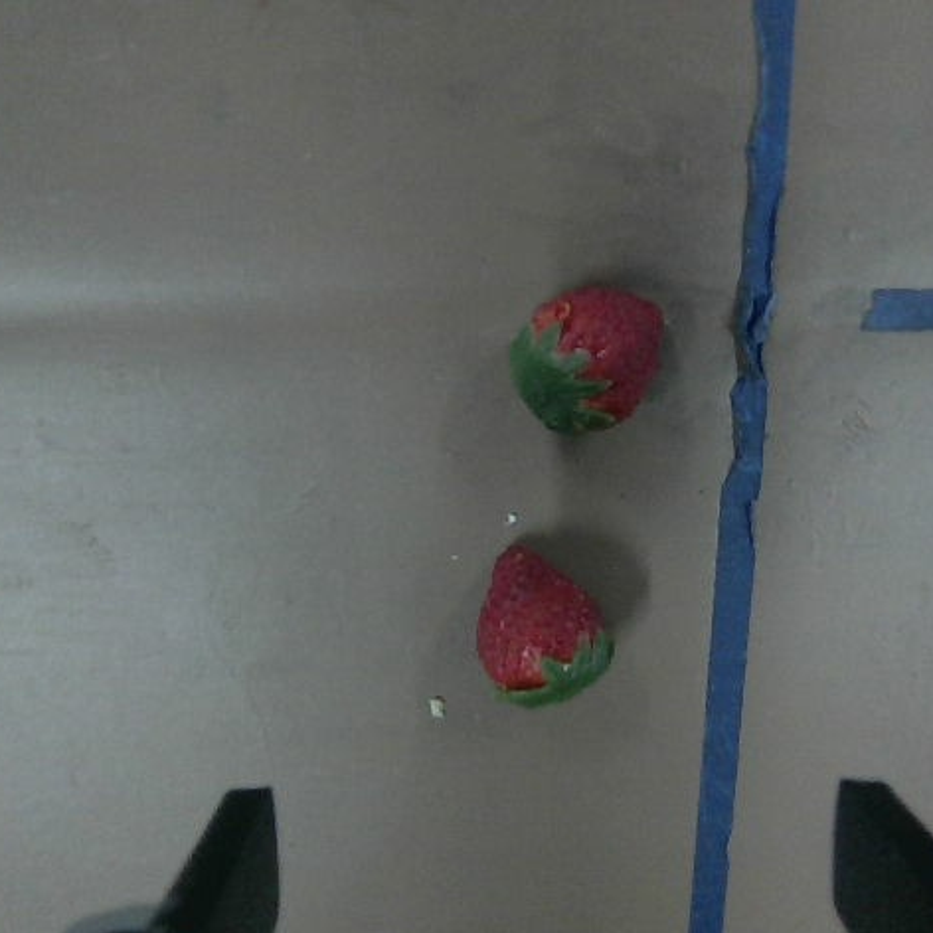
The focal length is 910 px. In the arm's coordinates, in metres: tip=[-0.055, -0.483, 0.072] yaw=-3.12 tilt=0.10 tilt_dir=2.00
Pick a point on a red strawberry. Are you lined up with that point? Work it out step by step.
Red strawberry: pixel (546, 651)
Spot straight below the gripper: (526, 685)
Gap right in the image ≈ 0.005 m
Gap up in the image ≈ 0.009 m
Image right, in the arm's axes = (cos(yaw), sin(yaw)) = (cos(-3.12), sin(-3.12)) = (-1.000, -0.022)
Image up, in the arm's axes = (-sin(yaw), cos(yaw)) = (0.022, -1.000)
Move = gap right × image right + gap up × image up = 0.005 × (-1.000, -0.022) + 0.009 × (0.022, -1.000) = (-0.005, -0.009) m
Goal = tip + move = (-0.055, -0.483) + (-0.005, -0.009) = (-0.060, -0.492) m
Distance to move = √((-0.005)² + (-0.009)²) = 0.010 m
Lined up (within 0.02 m)? 0.010 < 0.02, so yes
